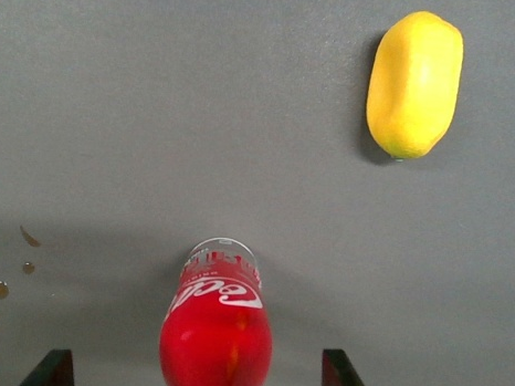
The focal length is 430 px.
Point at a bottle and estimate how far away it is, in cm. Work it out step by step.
Position in the image: (216, 333)
Opposite edges: (160, 357), (270, 357)
Size in the image = 270 - 160 = 110 px
Physical size ~ 4.5 cm
Distance = focal length * physical size / size in the image = 430 * 4.5 / 110 = 17.6 cm
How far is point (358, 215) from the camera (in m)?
0.292
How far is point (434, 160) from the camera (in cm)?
28.5
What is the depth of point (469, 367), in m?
0.310
